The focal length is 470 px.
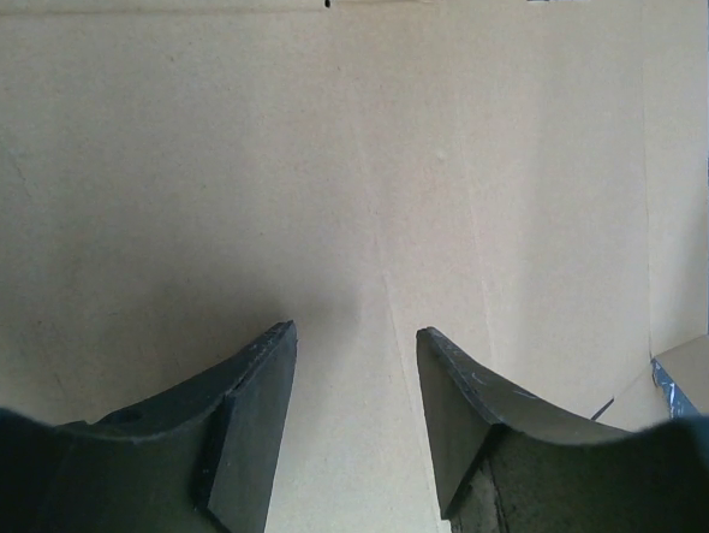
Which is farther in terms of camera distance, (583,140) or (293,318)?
(583,140)

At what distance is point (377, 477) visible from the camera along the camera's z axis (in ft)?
0.609

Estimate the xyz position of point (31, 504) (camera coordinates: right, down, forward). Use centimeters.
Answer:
(-2.6, 1.9, 3.7)

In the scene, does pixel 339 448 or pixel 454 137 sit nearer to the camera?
pixel 339 448

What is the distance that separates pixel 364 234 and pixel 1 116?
107 mm

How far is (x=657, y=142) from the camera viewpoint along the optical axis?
12.88 inches

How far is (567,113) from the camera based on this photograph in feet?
0.821

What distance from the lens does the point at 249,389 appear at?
9.6cm

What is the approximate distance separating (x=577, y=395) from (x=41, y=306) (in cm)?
28.9

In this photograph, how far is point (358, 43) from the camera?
0.528ft

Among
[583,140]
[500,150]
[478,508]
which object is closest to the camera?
[478,508]

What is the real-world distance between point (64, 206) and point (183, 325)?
0.139 ft

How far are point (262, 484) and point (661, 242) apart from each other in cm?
35.6

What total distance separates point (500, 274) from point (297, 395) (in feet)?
0.393

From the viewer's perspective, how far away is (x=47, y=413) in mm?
111

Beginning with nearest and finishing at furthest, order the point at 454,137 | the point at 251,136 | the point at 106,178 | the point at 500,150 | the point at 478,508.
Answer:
the point at 478,508 < the point at 106,178 < the point at 251,136 < the point at 454,137 < the point at 500,150

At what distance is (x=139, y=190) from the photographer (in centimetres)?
12.0

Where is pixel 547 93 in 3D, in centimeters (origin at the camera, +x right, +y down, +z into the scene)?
(9.8, -8.7, 23.7)

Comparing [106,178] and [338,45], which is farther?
[338,45]

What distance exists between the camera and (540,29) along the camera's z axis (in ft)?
0.749

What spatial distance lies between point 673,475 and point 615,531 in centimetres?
1.1

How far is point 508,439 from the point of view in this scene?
6.2cm

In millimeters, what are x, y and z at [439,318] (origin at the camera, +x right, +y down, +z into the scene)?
(36, 22, 201)
